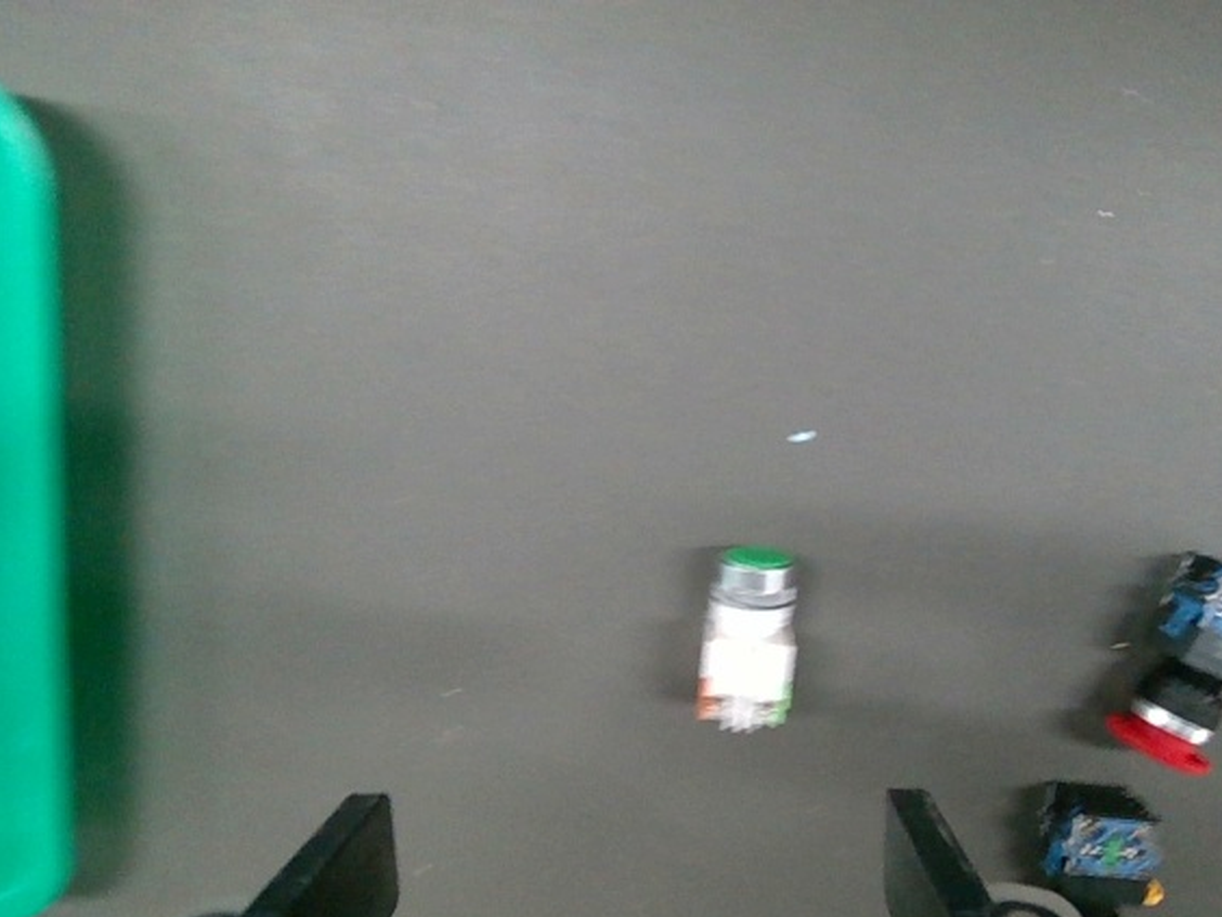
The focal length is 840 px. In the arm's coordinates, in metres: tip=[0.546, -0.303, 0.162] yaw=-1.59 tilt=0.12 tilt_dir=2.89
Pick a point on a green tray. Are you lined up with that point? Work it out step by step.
Green tray: at (31, 618)
Where the gripper would land: (681, 598)
Offset right in the picture ≈ -0.239 m
Offset up in the picture ≈ 0.003 m
Picture right, in the arm's axes = (cos(yaw), sin(yaw)) = (cos(-1.59), sin(-1.59)) = (-0.019, -1.000)
Picture up, in the arm's axes = (-sin(yaw), cos(yaw)) = (1.000, -0.019)
Move = offset right × picture right + offset up × picture up = -0.239 × (-0.019, -1.000) + 0.003 × (1.000, -0.019) = (0.008, 0.239) m
Target = tip + move = (0.546, -0.303) + (0.008, 0.239) = (0.554, -0.064) m
Distance to move = √(0.008² + 0.239²) = 0.239 m
Lined up (within 0.02 m)? 0.239 ≥ 0.02, so no
